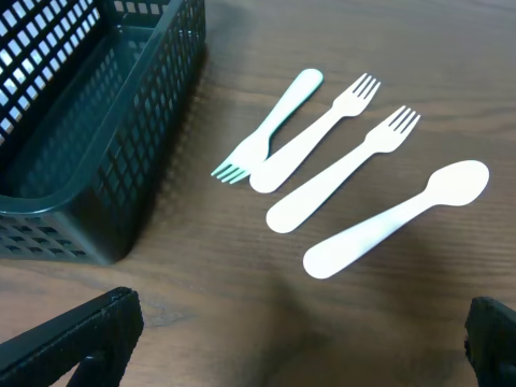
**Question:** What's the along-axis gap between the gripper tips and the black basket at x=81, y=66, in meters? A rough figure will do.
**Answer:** 0.26 meters

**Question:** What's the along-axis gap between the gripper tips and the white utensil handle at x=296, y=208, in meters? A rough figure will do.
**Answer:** 0.15 meters

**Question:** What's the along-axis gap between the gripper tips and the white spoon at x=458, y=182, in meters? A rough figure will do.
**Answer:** 0.18 meters

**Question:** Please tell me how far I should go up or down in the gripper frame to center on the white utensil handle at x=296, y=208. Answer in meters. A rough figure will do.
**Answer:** Down: 0.04 meters

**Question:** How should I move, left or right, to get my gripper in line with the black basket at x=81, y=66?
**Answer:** Left

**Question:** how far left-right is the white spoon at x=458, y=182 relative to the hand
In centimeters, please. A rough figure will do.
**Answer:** Right: 12 centimeters

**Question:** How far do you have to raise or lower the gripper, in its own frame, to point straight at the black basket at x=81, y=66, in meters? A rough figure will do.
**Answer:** Up: 0.04 meters

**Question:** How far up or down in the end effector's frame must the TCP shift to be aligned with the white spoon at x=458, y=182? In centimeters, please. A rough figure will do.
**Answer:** Down: 3 centimeters

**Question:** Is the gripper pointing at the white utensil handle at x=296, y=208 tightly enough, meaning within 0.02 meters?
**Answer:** No

